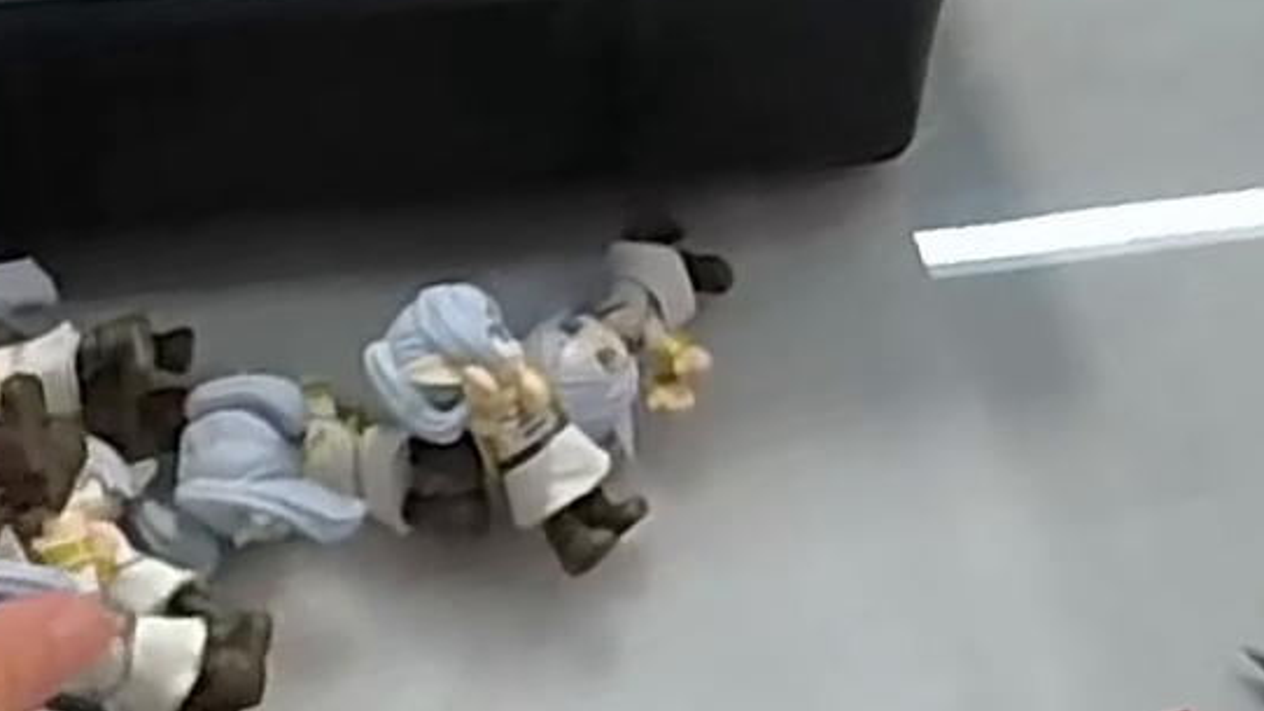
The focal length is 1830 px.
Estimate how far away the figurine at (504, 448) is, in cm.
36.1
